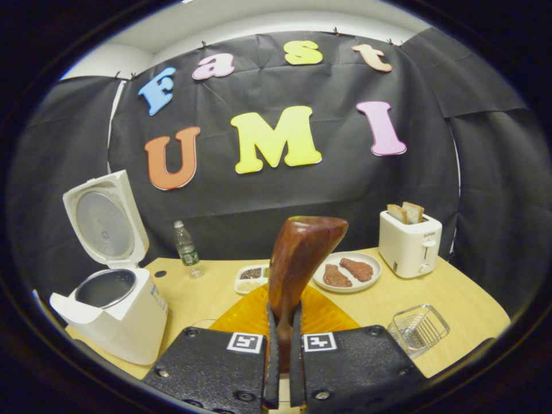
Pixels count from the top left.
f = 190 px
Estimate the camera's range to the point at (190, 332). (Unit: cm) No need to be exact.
~6 centimeters.
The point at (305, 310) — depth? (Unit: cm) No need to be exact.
~10 centimeters.
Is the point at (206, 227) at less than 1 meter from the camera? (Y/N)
Y.
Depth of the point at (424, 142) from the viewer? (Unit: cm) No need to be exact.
~62 centimeters.
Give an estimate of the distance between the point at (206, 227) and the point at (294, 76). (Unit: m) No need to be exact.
~0.90 meters.
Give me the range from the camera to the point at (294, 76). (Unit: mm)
~665 millimeters.
